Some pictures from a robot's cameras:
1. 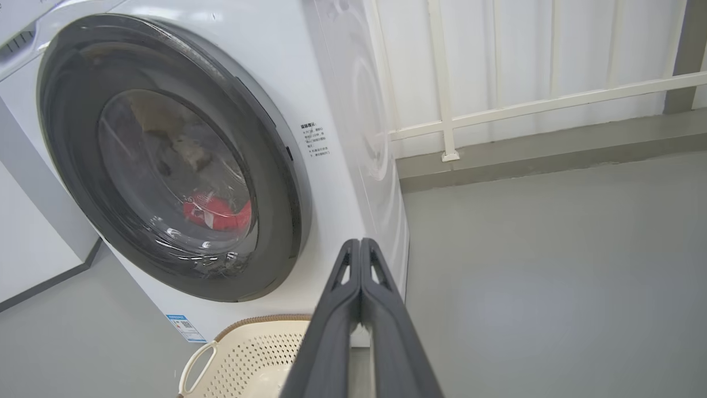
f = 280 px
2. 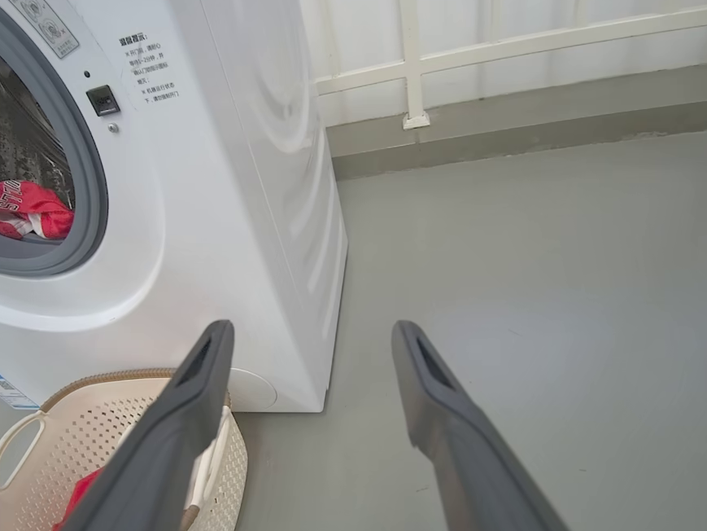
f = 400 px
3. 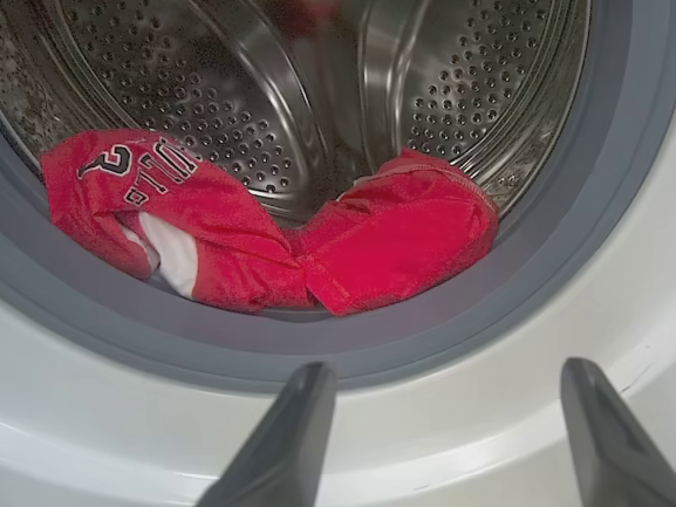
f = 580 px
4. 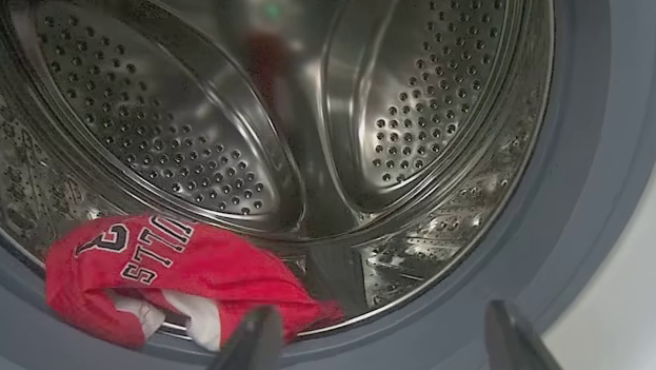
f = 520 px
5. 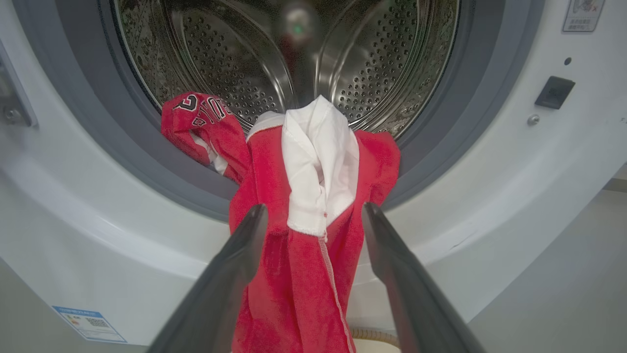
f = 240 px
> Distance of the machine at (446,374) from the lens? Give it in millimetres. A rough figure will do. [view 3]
I'd say 308 mm.
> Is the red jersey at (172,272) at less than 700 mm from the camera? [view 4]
yes
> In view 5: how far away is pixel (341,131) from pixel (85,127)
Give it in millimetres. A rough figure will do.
Straight line: 195 mm.
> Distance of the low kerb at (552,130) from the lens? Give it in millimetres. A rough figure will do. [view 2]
Maybe 1023 mm.
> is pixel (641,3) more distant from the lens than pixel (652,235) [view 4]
no
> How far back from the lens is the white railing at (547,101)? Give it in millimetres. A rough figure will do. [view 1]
About 1081 mm from the camera.
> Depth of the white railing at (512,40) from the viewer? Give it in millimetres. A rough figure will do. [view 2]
Roughly 1051 mm from the viewpoint.
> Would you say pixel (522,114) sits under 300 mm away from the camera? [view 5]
yes
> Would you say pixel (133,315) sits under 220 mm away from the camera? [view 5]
no
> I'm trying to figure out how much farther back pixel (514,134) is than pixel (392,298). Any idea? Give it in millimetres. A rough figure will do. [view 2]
About 305 mm further away.
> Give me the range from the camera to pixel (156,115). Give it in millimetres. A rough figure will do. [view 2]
It's 288 mm away.
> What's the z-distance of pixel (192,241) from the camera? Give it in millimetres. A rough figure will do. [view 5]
It's 246 mm away.
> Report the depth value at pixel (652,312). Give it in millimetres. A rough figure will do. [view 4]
221 mm from the camera.
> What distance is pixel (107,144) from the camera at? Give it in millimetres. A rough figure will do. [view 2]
Depth: 324 mm.
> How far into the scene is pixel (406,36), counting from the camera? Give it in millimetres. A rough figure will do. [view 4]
It's 461 mm away.
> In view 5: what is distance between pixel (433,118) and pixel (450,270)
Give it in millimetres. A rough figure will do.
~164 mm
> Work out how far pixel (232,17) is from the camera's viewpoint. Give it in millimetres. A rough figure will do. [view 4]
Estimated at 443 mm.
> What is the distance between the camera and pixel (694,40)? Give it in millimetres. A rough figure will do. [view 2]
The camera is 1083 mm from pixel (694,40).
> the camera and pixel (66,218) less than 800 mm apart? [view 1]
no
